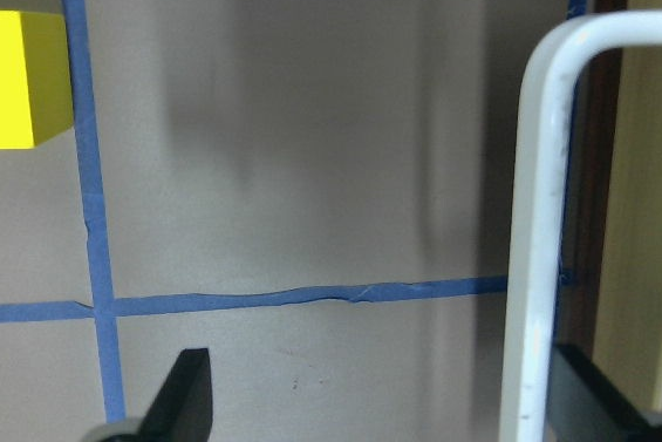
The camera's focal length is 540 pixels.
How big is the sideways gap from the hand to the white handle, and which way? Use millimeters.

For the white handle: 36 mm right.

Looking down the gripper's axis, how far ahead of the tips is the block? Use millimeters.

Something like 47 mm.

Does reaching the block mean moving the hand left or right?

Left, I think.

